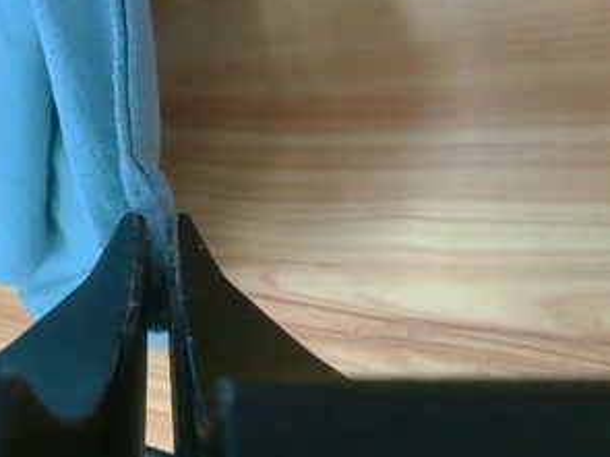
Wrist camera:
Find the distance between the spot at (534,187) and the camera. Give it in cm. 18.9 centimeters
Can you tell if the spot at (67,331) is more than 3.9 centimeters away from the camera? yes
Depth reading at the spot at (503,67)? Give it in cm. 18.1 centimeters
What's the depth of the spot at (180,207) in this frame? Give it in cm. 24.1 centimeters
